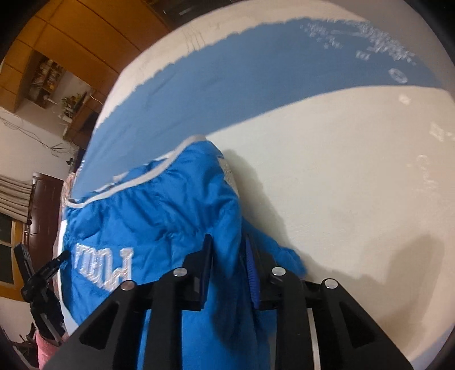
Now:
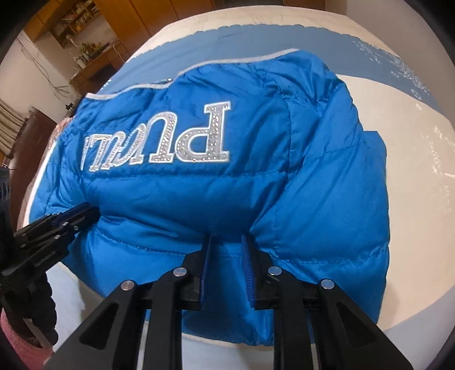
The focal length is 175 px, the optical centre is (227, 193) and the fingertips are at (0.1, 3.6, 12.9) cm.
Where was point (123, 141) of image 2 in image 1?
[95, 258]
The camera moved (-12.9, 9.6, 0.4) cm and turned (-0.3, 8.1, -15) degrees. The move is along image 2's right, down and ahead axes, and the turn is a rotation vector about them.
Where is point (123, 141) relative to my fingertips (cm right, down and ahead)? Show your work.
Match in image 1: (95, 258)
Lens distortion: too large to triangulate
Depth by eye ≈ 14.9 cm
Right of the camera ≈ -10.6 cm
Down from the camera ≈ -5.3 cm
From the fingertips = (right, down, depth) - fingertips = (-10.6, -5.3, 14.9) - (0.1, 3.6, 12.9) = (-10.7, -8.9, 2.0) cm
If I closed now, would that point be between the fingertips? no
